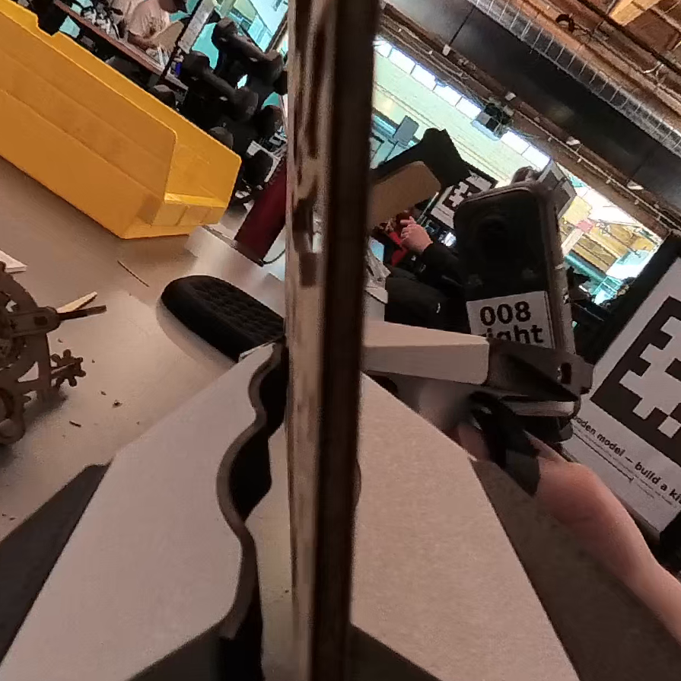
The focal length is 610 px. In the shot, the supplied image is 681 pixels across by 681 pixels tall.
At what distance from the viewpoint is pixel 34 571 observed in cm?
7.3

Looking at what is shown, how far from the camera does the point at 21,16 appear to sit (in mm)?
673

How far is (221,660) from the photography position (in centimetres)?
6.6

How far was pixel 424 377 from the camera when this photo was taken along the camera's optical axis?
0.605ft

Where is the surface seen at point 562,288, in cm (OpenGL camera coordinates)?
(10.0, 2.1, -29.1)

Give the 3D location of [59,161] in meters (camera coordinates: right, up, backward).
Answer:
(-0.239, 0.147, -0.521)

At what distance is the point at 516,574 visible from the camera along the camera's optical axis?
0.248ft

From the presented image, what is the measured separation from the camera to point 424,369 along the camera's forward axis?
0.182 metres

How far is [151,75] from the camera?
415.8 centimetres

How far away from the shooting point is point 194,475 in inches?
3.55

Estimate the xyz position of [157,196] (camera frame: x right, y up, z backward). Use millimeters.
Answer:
(-155, 115, -517)

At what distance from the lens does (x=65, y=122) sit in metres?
0.512
